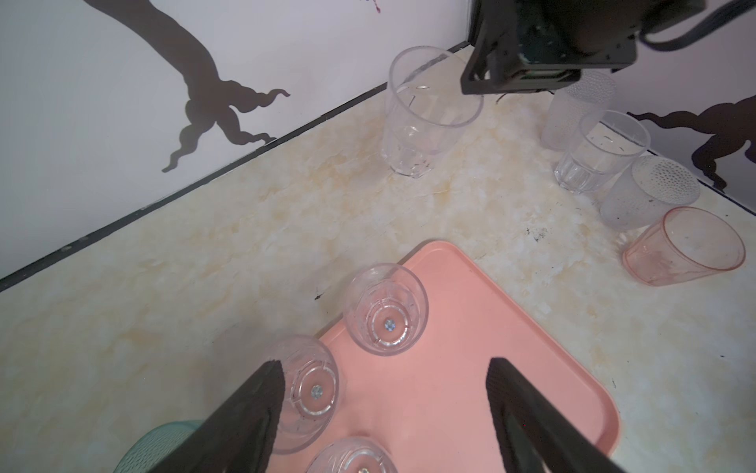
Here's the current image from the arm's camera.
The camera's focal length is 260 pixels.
(1) How far forward of the tool tip is the pink tray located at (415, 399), along the tool axis? A rough figure will do.
Solution: Roughly 120 millimetres.
(2) Using the camera on my hand, how far up or down is the pink tray from where I point? A rough figure will do.
Solution: Down: 208 millimetres.
(3) If you want to line up with the pink tray, is it a left or a right move?
Solution: Right.
